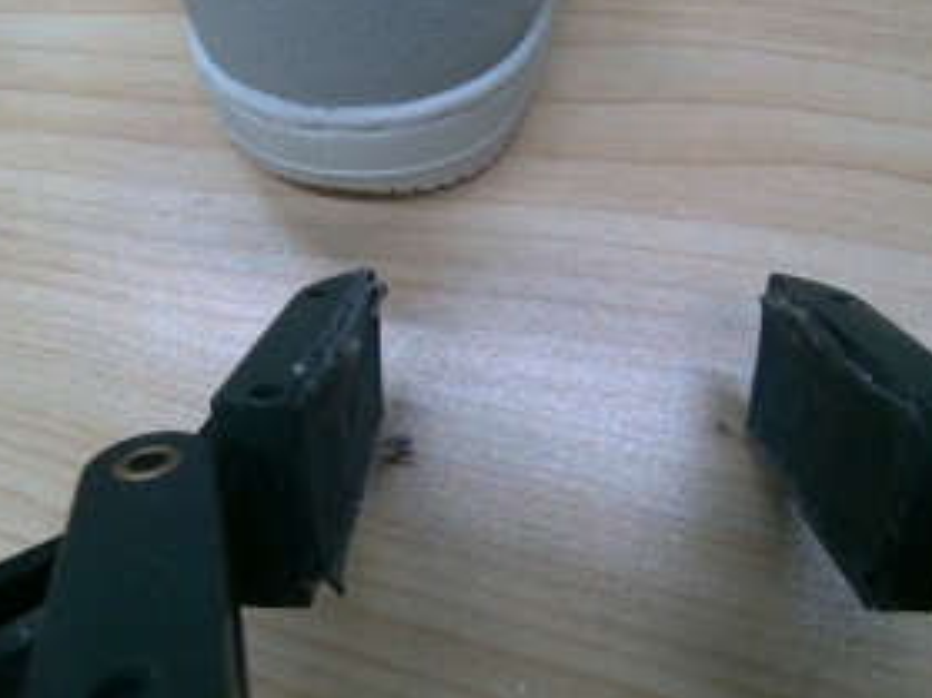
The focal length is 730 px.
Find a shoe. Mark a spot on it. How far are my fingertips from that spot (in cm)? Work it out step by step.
Where the fingertips would meet: at (567, 345), depth ~ 11.2 cm
Shoe: at (372, 8), depth ~ 9.5 cm
Forward = object depth - fingertip depth = 9.5 - 11.2 = -1.7 cm
Right of the fingertips ~ -2.7 cm
Down from the fingertips ~ -4.5 cm
Straight-line distance = sqrt(forward**2 + right**2 + down**2) = sqrt((-1.7)**2 + (-2.7)**2 + (-4.5)**2) = 5.5 cm
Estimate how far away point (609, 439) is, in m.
0.105
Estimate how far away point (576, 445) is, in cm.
10.5
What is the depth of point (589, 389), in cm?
10.9
